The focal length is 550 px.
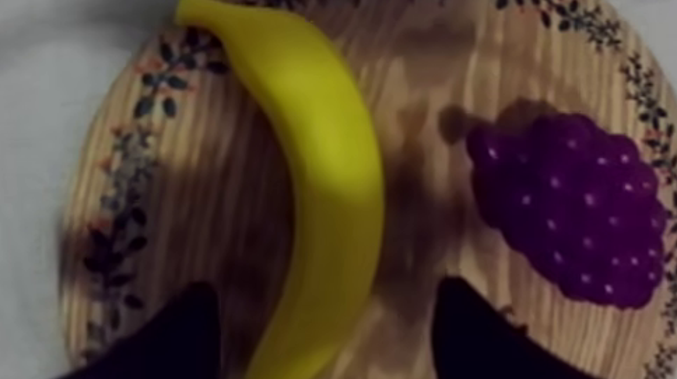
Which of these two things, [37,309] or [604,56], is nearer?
[37,309]

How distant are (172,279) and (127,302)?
2.0 cm

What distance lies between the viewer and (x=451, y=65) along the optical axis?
21.4 centimetres

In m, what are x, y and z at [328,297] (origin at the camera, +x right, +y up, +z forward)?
(-0.003, -0.035, 0.175)

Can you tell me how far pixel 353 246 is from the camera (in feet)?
0.566

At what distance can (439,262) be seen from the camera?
8.73 inches

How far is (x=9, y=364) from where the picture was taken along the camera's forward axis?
185 mm

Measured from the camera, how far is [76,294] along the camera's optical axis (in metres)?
0.182

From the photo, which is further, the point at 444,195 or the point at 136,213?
the point at 444,195

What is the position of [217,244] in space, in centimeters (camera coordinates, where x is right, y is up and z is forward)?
(-4.5, -2.0, 19.8)

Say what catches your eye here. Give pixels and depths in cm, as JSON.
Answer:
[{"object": "banana", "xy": [318, 199], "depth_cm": 17.3}, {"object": "round wooden board", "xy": [143, 143], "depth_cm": 18.6}]

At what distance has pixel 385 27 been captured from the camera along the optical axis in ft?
0.677

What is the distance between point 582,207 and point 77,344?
19.4 centimetres

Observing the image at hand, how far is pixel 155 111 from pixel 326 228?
0.247ft

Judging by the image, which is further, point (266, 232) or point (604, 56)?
point (604, 56)

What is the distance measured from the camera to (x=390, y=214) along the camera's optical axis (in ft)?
0.708

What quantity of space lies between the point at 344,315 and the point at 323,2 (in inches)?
4.55

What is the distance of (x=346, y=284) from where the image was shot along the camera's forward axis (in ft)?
0.571
